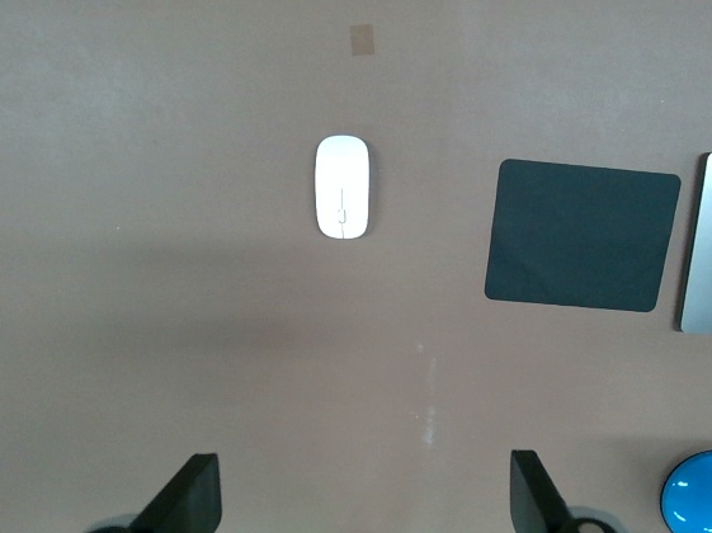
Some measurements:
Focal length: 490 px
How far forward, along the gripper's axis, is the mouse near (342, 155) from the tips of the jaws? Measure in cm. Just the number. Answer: 38.5
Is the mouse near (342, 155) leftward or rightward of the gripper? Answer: left
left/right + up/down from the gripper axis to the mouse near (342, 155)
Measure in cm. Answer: 5.2 to the left and 15.8 up
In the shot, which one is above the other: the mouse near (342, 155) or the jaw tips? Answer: the mouse near (342, 155)
